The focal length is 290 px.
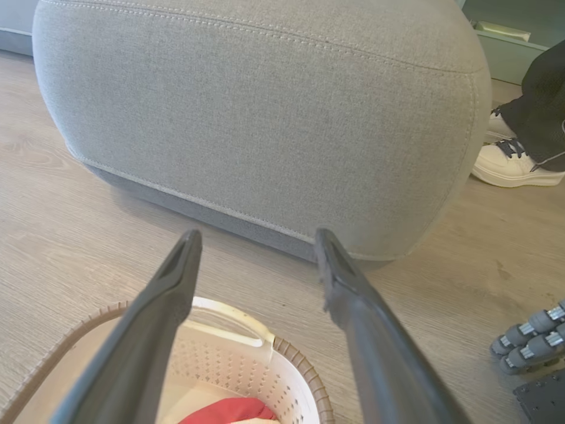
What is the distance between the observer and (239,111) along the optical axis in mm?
290

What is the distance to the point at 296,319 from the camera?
0.42m

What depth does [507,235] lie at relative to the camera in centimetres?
61.5

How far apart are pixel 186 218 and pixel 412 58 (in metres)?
0.42

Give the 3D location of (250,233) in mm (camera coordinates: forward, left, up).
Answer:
(429, 48, -32)

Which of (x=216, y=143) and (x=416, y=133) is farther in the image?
(x=216, y=143)

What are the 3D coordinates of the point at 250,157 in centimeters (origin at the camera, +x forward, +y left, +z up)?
(31.9, 3.6, 6.1)

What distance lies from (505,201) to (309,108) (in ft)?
2.17

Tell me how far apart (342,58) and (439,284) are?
0.42 metres

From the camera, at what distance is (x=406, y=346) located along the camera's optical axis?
0.211 ft

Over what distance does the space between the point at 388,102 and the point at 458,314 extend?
1.260 feet

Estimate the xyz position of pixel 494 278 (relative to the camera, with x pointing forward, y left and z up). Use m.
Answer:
(0.531, -0.378, -0.119)

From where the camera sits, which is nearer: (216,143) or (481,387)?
(216,143)

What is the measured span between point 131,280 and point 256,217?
0.718 feet

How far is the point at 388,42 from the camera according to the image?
0.814ft

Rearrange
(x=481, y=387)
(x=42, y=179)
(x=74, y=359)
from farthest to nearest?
(x=42, y=179) > (x=481, y=387) > (x=74, y=359)

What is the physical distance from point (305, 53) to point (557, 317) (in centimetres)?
36.9

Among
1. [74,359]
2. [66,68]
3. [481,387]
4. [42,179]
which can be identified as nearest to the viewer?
[74,359]

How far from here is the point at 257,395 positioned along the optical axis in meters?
0.30

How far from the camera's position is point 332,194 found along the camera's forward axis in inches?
12.36

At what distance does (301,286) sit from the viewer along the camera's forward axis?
460 mm

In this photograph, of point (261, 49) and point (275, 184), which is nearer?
point (261, 49)

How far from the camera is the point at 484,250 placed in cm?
57.5
